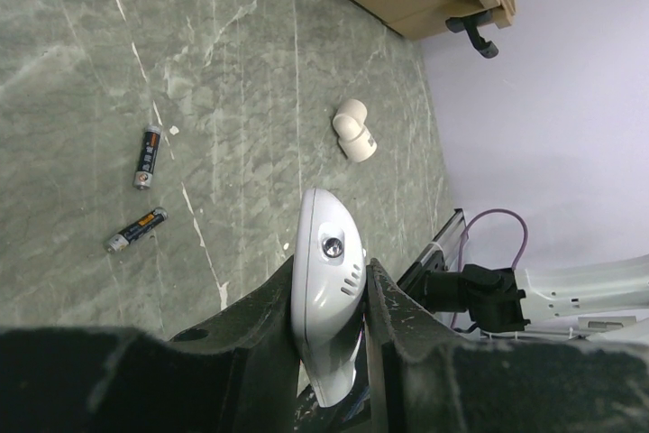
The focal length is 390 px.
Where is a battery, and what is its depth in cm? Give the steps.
Location: (140, 227)
Endpoints: (107, 249), (165, 211)
Size in the image = √((165 - 107)² + (249 - 211)²) = 69 px
Real size ≈ 4.1 cm
Depth = focal length × real size / size in the image = 390 × 4.1 / 69 = 23.2 cm
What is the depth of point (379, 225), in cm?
53.2
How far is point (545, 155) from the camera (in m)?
0.721
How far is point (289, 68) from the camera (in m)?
0.398
